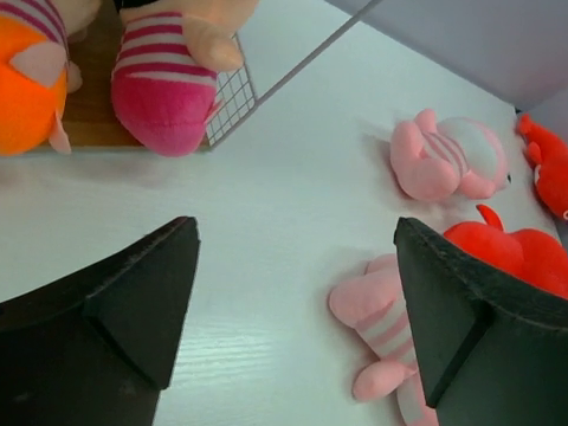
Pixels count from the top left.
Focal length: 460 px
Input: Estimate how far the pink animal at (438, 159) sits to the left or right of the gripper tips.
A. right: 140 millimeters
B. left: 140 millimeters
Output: A
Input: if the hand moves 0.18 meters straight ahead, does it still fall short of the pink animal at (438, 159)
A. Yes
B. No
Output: A
